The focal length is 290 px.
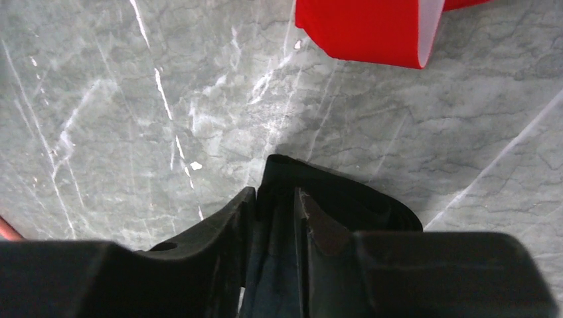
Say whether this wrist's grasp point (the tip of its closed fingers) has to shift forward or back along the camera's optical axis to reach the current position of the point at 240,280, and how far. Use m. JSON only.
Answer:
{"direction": "back", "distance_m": 0.041}

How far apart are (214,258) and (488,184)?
0.126 metres

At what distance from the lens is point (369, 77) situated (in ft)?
0.404

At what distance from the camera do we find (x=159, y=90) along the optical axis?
6.55 inches

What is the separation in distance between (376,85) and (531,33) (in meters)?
0.053

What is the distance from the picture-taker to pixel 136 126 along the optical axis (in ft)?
0.622

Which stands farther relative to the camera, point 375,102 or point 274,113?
point 274,113

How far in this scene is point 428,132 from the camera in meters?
0.127

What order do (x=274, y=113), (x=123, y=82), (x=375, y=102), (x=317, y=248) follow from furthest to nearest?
(x=123, y=82) → (x=274, y=113) → (x=375, y=102) → (x=317, y=248)

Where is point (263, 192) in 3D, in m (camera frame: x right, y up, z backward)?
(-0.013, -0.020, -0.167)

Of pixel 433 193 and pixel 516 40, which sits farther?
pixel 433 193

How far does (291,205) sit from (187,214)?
3.89 inches

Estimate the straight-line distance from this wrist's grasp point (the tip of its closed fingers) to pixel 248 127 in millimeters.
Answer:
39

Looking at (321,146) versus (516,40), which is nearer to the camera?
(516,40)

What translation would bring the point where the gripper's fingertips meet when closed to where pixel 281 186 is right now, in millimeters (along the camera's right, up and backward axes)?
(3, 2, -13)

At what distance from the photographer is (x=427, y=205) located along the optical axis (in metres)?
0.146

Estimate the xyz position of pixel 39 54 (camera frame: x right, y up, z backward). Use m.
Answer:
(-0.160, 0.067, -0.184)

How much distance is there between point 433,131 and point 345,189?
0.170 ft

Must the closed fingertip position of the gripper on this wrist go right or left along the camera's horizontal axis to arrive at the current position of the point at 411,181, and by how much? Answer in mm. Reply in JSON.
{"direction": "right", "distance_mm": 68}

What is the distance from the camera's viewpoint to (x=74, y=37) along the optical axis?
0.548 ft

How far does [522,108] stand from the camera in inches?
4.31

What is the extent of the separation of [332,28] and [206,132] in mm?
102

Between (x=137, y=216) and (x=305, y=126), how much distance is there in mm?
186

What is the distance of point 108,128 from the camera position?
200mm

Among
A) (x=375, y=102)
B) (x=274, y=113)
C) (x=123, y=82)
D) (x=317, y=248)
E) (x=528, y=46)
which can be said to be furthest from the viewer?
(x=123, y=82)

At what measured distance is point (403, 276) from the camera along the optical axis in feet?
0.103

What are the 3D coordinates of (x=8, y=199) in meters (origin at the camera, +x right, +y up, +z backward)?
(-0.321, -0.049, -0.329)
